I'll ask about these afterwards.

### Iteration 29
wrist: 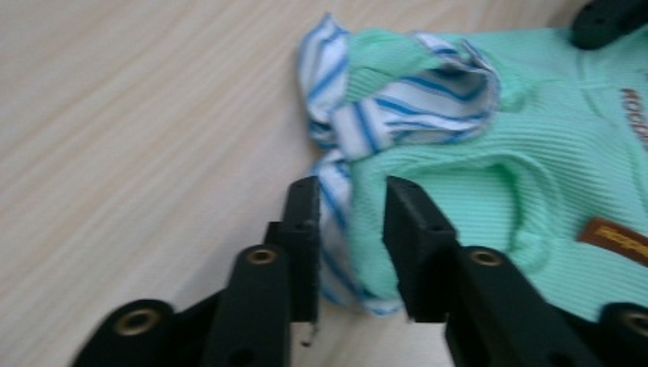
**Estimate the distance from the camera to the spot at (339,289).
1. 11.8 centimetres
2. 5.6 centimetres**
1.


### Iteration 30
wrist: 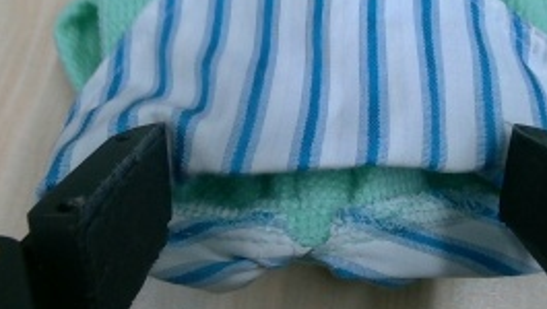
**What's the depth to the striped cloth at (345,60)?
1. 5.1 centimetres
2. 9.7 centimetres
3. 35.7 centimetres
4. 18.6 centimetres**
2.

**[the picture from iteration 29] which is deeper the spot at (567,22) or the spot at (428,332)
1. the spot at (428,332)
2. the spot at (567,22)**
2.

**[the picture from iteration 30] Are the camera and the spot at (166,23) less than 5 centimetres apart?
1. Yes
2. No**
2.

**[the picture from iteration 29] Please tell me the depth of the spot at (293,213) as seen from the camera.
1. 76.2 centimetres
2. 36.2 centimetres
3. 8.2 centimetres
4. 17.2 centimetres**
3.

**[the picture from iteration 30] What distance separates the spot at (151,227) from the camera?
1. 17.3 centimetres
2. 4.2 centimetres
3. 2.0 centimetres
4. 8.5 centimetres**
4.

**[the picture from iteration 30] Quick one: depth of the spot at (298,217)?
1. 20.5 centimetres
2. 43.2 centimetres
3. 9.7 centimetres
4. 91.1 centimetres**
3.

